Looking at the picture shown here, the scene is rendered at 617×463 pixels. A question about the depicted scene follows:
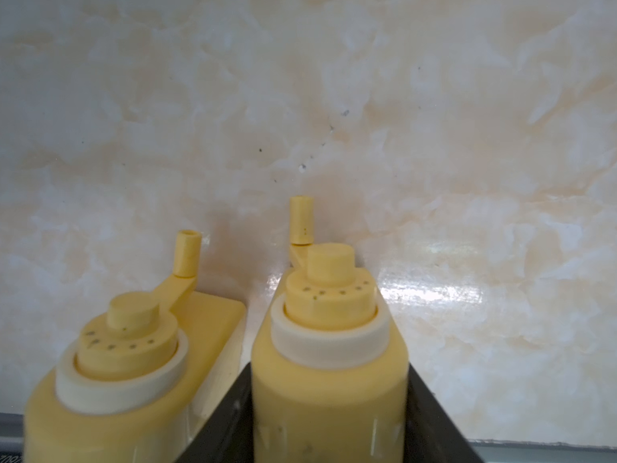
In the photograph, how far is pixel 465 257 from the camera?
140mm

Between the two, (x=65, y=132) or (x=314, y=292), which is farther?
(x=65, y=132)

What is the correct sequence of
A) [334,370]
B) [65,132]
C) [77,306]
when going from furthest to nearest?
[77,306] → [65,132] → [334,370]

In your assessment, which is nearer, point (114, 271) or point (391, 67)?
point (391, 67)

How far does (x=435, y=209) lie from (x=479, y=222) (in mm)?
25

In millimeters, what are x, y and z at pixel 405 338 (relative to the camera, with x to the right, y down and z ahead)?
(57, 58, 153)

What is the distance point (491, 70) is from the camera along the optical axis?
0.12 meters

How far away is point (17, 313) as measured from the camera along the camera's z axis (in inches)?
6.76

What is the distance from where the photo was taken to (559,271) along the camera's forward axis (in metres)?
0.14

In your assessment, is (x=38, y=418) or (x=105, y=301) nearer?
(x=38, y=418)

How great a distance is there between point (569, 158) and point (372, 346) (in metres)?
0.14

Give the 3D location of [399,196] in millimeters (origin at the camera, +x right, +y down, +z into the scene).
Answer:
(48, -17, 136)

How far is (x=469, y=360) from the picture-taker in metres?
0.15

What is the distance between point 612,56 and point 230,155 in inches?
7.47

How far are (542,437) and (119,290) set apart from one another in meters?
0.27

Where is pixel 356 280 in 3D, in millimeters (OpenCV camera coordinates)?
(14, 13, 78)

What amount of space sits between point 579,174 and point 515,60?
6.4 cm

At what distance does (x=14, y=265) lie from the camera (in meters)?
0.17

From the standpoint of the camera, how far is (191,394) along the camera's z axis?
9.6 cm

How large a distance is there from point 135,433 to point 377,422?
69mm

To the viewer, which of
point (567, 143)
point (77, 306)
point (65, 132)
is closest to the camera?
point (567, 143)

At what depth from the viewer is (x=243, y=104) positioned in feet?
0.44

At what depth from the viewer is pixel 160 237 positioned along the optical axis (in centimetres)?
15.4
